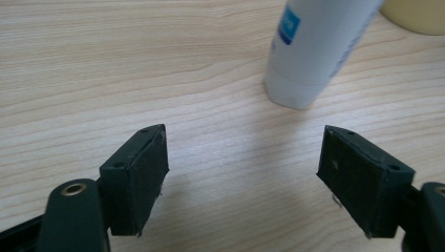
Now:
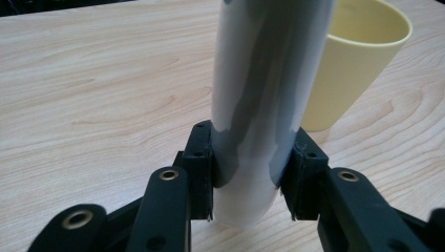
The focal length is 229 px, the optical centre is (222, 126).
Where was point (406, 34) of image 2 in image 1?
out of view
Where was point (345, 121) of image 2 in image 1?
out of view
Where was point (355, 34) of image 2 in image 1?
out of view
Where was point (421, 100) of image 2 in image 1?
out of view
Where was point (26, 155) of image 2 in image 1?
[106, 10]
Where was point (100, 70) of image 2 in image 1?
out of view
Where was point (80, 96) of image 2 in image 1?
out of view
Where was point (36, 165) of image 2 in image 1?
[116, 19]
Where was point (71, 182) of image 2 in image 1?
[152, 38]
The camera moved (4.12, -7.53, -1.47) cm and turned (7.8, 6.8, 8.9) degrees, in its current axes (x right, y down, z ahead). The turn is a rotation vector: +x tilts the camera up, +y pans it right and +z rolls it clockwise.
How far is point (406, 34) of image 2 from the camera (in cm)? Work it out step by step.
In image 1: out of view, so can't triangulate
Depth ≈ 15.6 cm
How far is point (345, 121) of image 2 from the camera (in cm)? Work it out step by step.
In image 1: out of view, so can't triangulate
Depth ≈ 23.6 cm
